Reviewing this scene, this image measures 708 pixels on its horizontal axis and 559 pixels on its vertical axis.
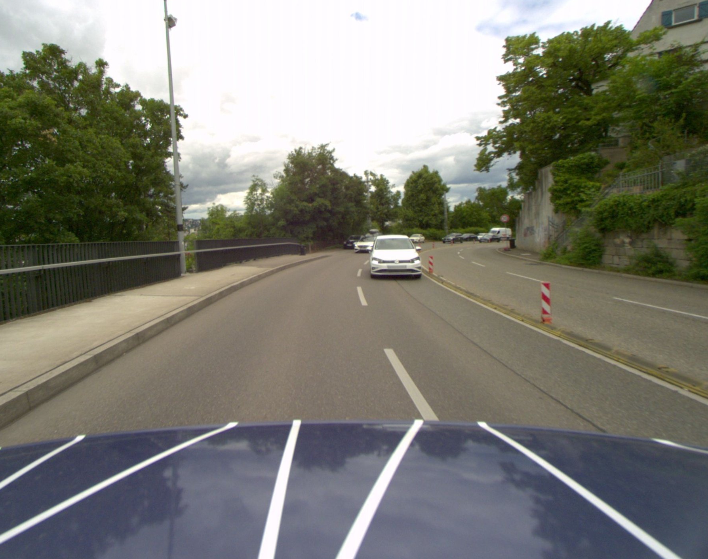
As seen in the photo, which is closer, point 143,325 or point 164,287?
point 143,325

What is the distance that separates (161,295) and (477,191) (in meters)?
39.3

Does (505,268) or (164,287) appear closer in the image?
(164,287)

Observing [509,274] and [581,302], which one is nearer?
[581,302]

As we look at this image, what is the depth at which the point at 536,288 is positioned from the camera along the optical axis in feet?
41.0

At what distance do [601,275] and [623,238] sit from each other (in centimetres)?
155

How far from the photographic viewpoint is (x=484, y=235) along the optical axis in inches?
2935

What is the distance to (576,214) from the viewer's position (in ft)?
70.8

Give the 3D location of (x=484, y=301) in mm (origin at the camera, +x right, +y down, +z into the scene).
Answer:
(3158, 495, 9838)

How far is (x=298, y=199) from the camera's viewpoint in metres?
32.9

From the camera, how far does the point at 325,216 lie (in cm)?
3398

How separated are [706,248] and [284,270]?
13.7 m

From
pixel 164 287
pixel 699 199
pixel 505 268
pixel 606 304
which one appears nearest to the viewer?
pixel 606 304

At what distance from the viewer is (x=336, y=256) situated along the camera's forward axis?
28468mm

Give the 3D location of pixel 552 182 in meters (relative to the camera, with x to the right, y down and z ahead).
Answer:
(11.29, -5.82, 22.74)

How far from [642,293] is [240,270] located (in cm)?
1343

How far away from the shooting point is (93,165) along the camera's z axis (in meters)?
10.1

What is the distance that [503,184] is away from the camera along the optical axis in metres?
42.3

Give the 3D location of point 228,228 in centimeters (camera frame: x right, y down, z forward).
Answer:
(-1171, -466, 3147)

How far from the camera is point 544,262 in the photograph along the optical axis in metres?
20.5

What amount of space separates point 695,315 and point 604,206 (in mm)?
7692

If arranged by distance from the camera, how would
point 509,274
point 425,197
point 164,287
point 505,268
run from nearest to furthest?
1. point 164,287
2. point 509,274
3. point 505,268
4. point 425,197

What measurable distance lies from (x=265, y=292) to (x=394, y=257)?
18.0ft
